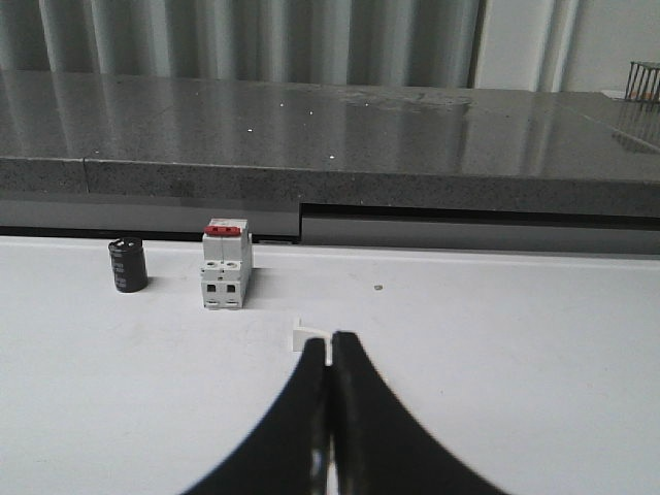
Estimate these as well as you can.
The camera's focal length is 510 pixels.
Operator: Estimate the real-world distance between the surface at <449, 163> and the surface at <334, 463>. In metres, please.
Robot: The distance from the surface at <449, 163> to the surface at <334, 463> is 0.516 m.
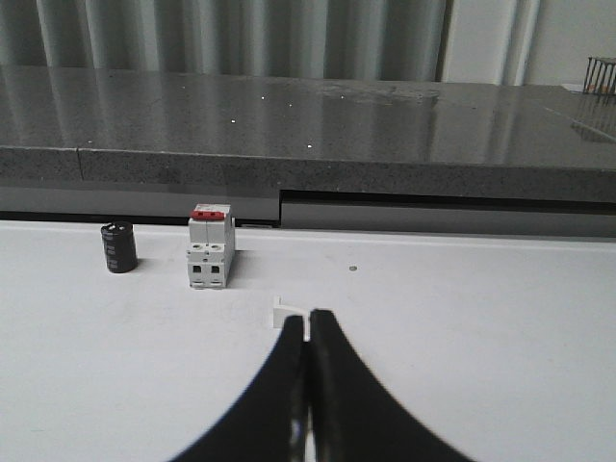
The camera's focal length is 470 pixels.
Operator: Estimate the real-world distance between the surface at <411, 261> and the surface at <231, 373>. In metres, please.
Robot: The distance from the surface at <411, 261> to the surface at <231, 373> is 0.252 m.
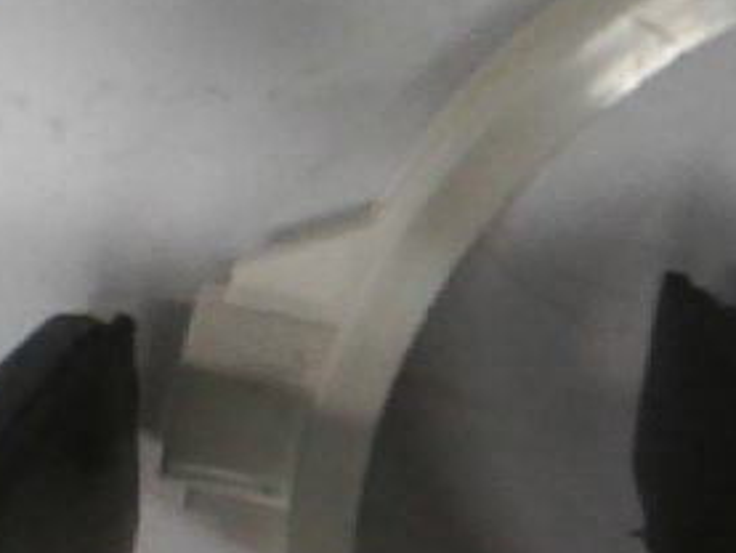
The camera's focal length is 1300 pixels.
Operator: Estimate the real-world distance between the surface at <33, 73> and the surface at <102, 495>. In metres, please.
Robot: The distance from the surface at <33, 73> to the surface at <102, 495> is 0.040 m.
